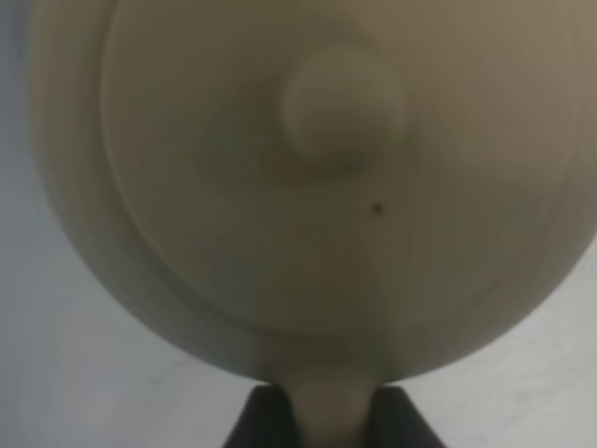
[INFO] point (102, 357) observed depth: 0.191 meters
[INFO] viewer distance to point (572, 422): 0.192 meters
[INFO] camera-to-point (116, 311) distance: 0.187 meters
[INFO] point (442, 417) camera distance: 0.193 meters
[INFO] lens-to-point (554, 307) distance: 0.182 meters
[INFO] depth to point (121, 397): 0.194 meters
